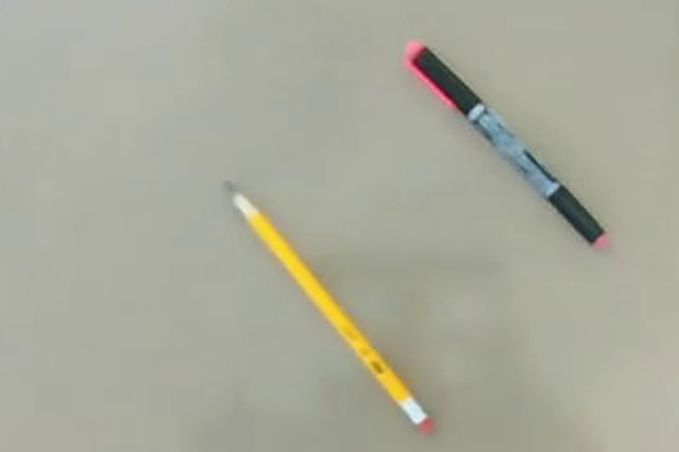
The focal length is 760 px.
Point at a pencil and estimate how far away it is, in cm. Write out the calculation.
Position in the image: (326, 310)
Edges: (226, 183), (429, 429)
Apparent span = sqrt((429 - 226)^2 + (429 - 183)^2) = 319 px
Physical span ≈ 16.0 cm
Depth = focal length * physical span / apparent span = 760 * 16.0 / 319 = 38.1 cm
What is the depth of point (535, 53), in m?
0.346
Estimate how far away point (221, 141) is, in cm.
38.9
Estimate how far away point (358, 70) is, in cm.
37.0
